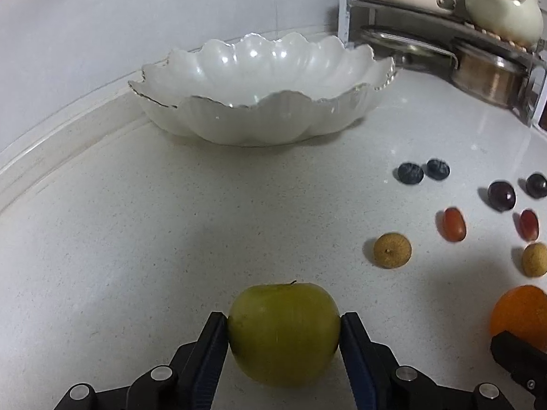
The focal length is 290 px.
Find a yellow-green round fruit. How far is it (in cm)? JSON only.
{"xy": [282, 327], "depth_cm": 10.1}
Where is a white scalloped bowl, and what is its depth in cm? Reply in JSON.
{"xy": [253, 92], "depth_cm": 33.3}
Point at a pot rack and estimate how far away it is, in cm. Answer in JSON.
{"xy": [442, 30], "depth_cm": 45.6}
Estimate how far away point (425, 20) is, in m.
0.468
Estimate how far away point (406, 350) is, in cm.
13.8
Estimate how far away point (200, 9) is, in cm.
29.7
